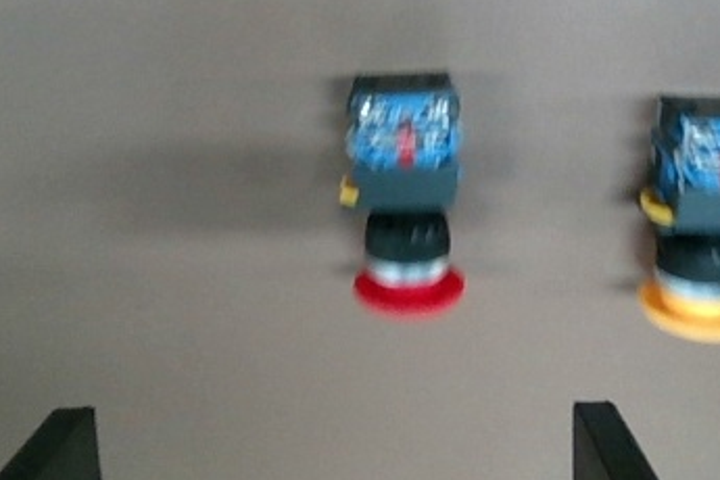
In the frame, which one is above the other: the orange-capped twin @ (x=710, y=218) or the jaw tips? the orange-capped twin @ (x=710, y=218)
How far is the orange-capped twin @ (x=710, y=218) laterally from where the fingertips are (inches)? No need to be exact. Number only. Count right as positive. +5
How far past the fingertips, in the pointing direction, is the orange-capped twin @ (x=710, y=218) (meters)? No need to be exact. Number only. 0.10
